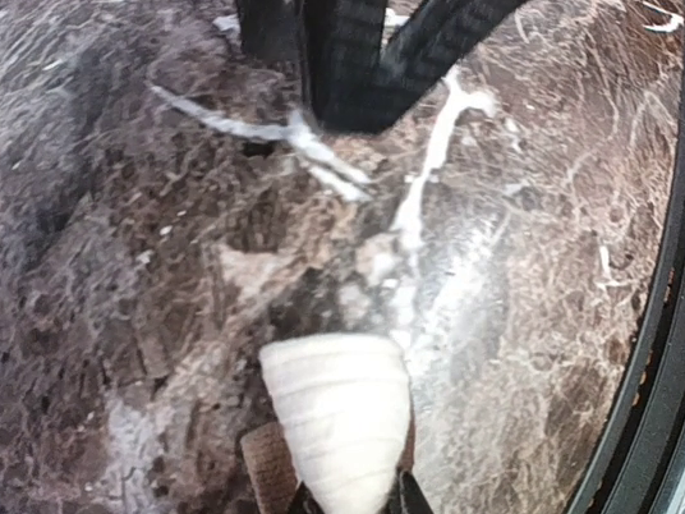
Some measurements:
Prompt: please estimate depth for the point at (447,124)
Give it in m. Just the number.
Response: 0.130

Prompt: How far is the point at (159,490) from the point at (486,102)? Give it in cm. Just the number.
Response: 15.1

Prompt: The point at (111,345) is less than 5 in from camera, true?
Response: Yes.

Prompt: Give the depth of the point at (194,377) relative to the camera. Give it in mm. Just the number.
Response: 103

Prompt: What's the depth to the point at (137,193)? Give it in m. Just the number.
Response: 0.108

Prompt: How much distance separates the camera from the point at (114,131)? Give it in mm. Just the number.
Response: 110

